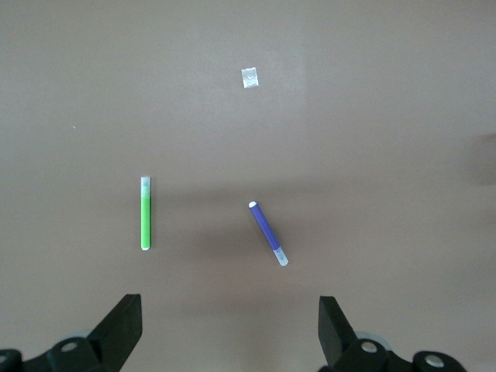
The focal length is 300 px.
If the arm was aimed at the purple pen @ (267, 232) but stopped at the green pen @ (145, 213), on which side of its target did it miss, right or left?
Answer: left
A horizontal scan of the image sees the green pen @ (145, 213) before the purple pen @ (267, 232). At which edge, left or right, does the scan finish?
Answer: right
